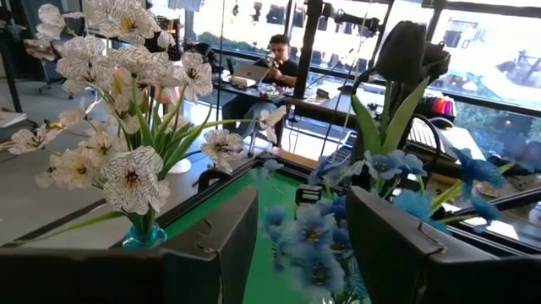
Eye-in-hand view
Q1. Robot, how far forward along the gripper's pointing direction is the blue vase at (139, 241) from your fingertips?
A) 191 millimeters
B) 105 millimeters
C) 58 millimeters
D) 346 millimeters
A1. A)

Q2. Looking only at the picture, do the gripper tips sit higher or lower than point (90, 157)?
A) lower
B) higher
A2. A)

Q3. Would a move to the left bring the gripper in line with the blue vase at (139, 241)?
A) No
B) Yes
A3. B)

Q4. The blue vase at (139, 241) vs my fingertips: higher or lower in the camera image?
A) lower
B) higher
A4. A)

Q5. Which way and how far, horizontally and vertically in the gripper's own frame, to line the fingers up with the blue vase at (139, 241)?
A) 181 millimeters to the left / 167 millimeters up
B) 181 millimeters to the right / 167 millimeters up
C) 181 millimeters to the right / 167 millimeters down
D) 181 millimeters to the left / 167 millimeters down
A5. D)

